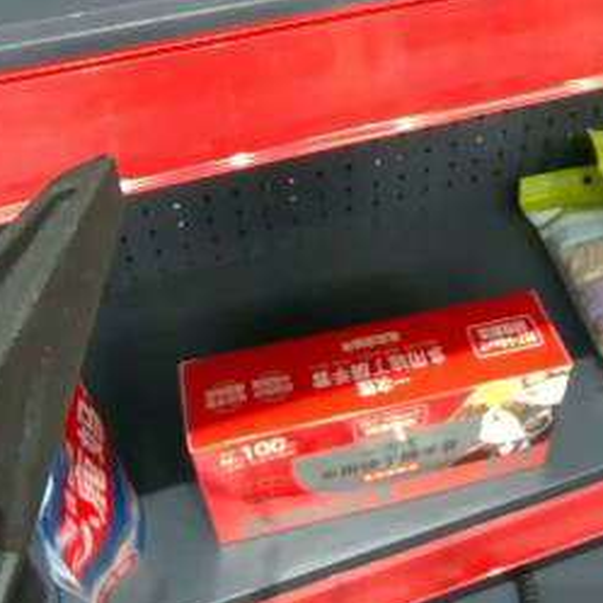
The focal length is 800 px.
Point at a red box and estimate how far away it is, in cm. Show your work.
Pixel: (371, 408)
Edges: (190, 456), (567, 377)
Span in the image = sqrt((567 - 190)^2 + (456 - 377)^2) = 385 px
Actual span ≈ 23.5 cm
Distance = focal length * actual span / span in the image = 800 * 23.5 / 385 = 48.8 cm
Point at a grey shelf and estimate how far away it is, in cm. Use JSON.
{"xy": [320, 32], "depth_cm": 22.8}
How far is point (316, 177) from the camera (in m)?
0.708
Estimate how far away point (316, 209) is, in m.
0.726
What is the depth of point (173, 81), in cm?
22.1
